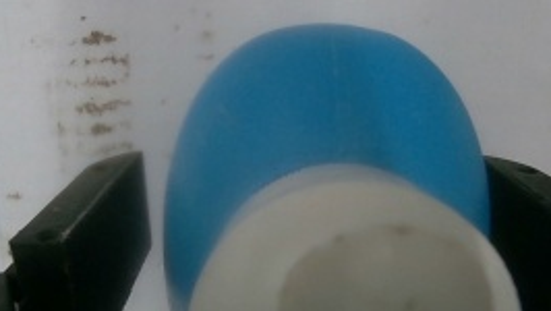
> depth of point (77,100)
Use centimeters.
That's 22.6 centimeters.
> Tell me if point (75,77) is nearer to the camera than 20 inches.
yes
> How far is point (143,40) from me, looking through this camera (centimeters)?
The camera is 22.1 centimeters from point (143,40).
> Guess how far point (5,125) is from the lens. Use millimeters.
Roughly 228 millimeters from the viewpoint.
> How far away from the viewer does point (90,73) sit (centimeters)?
Depth: 22.4 centimeters.
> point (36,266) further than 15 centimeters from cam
no
